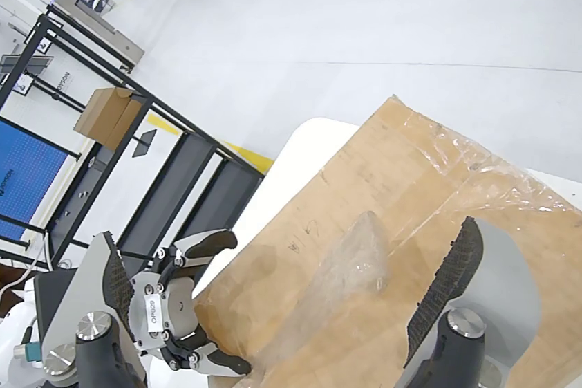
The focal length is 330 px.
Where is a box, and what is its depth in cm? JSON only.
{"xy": [109, 114], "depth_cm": 117.6}
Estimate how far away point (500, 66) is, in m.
1.057
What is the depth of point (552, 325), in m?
0.169
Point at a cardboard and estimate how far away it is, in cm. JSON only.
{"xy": [407, 169], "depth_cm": 26.4}
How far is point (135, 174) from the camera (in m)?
2.716
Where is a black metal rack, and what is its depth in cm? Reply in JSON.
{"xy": [235, 180], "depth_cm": 164.5}
